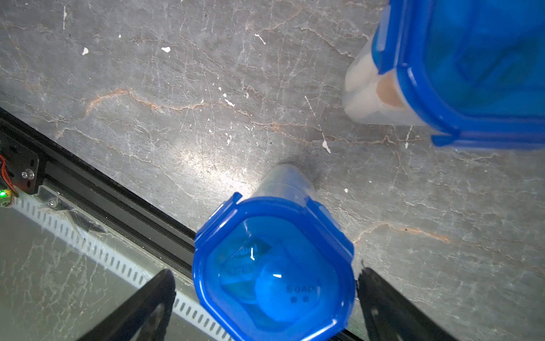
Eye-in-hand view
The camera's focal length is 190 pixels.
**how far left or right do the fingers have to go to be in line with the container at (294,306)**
1.2 cm right

